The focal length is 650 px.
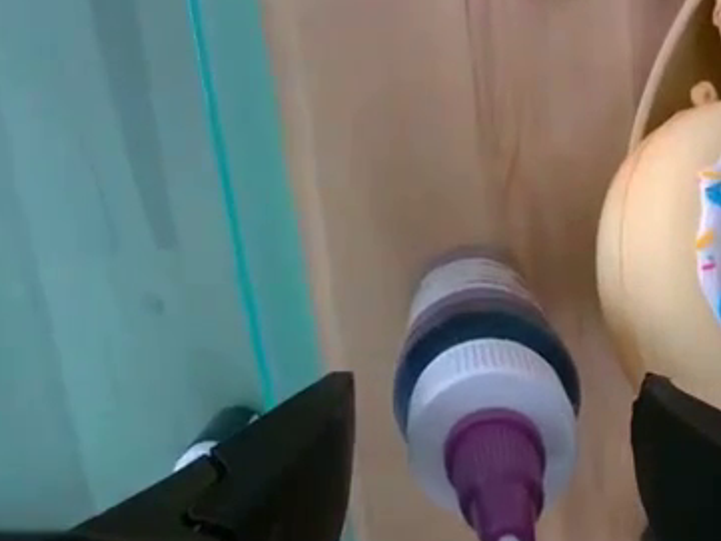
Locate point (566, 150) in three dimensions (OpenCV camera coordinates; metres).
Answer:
(0.058, -0.034, 0.178)

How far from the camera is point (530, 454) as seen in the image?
90 mm

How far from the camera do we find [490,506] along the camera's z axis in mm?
82

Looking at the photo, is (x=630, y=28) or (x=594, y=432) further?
(x=594, y=432)

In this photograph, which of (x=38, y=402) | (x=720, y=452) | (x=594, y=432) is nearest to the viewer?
(x=720, y=452)

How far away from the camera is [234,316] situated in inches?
7.87

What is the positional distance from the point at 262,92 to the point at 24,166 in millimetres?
73

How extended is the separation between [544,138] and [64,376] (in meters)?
0.161

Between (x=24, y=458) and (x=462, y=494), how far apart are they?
17.8 centimetres

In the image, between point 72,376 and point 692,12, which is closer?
point 692,12

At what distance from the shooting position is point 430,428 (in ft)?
0.322

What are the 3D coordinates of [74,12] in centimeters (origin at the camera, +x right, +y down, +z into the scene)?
(-7.7, -7.0, 19.0)

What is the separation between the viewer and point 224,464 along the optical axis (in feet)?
0.239

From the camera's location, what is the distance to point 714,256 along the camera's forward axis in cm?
11.8

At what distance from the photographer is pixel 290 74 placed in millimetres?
185

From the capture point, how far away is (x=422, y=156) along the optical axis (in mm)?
184

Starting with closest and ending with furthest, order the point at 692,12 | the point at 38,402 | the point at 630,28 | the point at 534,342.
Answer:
the point at 534,342, the point at 692,12, the point at 630,28, the point at 38,402

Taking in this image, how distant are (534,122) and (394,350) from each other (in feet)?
0.255

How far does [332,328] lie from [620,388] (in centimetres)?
8.9

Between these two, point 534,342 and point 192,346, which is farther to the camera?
point 192,346

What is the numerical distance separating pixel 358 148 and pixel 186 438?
0.345ft

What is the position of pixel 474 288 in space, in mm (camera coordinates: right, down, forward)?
(25, 4, 140)

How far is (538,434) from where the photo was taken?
94 mm
